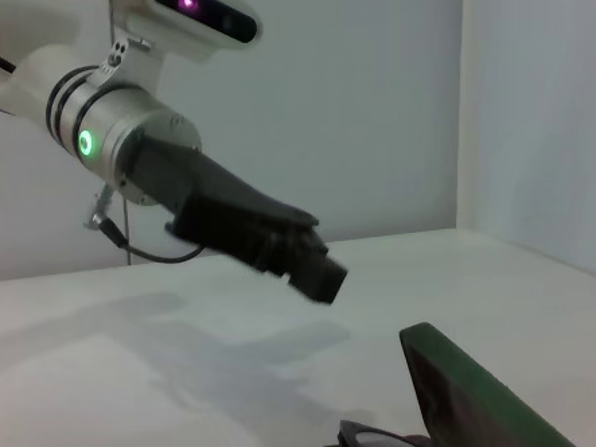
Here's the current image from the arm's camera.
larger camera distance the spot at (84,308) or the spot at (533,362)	The spot at (84,308).
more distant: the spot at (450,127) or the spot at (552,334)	The spot at (450,127).
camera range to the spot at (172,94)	806 mm.
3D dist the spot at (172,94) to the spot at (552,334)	420 mm.
